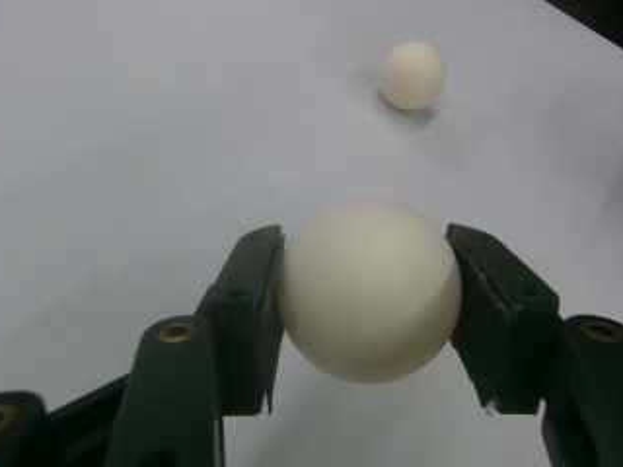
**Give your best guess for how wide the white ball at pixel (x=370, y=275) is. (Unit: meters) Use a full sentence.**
Edge to edge, the white ball at pixel (x=370, y=275) spans 0.033 m.

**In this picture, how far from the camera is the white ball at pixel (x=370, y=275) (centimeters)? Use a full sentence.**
From where the picture was taken, the white ball at pixel (x=370, y=275) is about 7.0 cm away.

